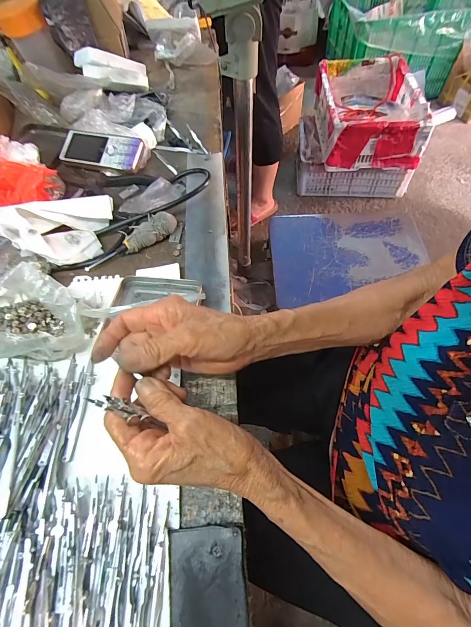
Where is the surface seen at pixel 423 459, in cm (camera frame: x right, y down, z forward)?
(13.6, 10.6, 23.3)

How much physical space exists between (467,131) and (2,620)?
2209 mm

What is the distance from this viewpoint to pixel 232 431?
8.38 inches

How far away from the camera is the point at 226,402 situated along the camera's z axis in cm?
30.8

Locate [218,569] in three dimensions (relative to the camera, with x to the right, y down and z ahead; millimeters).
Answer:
(-12, 186, 235)

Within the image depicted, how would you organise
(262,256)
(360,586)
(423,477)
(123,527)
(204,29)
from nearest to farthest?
(360,586), (423,477), (123,527), (204,29), (262,256)

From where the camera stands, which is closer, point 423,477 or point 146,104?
point 423,477

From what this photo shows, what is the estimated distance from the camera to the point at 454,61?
1.589m

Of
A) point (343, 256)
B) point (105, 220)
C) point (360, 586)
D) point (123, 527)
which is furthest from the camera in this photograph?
point (343, 256)

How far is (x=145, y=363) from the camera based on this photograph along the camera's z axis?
0.240 m

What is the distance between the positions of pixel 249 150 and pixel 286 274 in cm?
40.6

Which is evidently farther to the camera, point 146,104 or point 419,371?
point 146,104

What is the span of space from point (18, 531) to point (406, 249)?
1.170 meters

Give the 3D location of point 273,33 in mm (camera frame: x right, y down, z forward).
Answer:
(102, -755, 871)

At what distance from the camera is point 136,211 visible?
0.413 meters

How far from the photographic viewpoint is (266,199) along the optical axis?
4.271ft

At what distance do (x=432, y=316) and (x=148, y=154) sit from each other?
0.452 metres

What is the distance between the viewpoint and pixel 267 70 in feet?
3.035

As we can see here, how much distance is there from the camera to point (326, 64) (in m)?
1.309

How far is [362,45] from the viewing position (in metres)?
1.484

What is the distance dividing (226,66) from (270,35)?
0.413 m

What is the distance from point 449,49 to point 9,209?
2055mm

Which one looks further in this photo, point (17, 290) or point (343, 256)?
point (343, 256)
